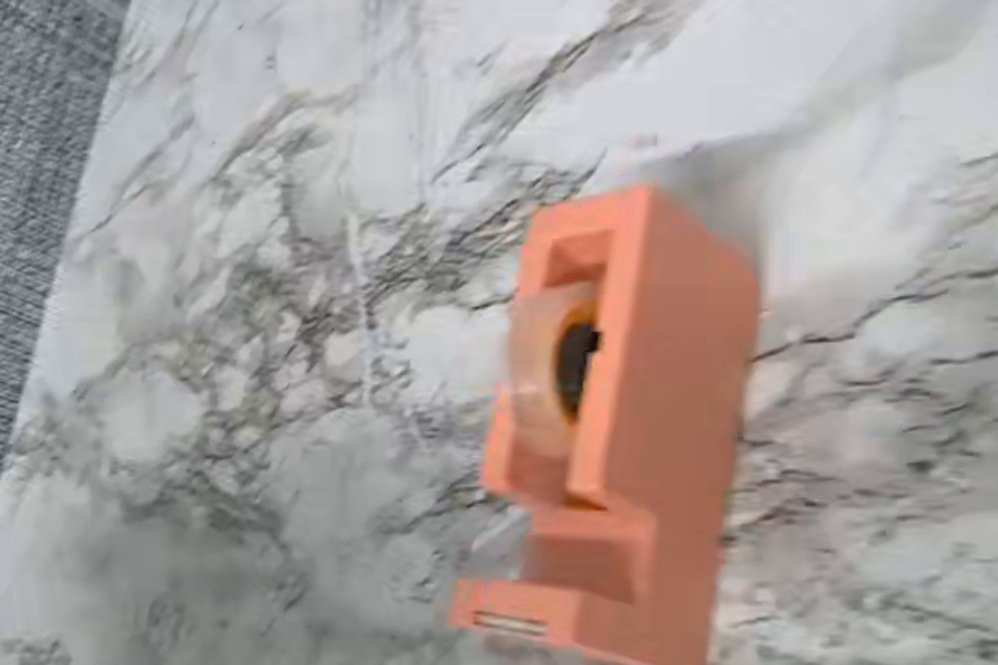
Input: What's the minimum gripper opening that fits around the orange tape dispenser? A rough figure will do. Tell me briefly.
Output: Somewhere near 7 centimeters.
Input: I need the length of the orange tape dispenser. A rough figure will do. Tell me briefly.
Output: Around 11 centimeters long.
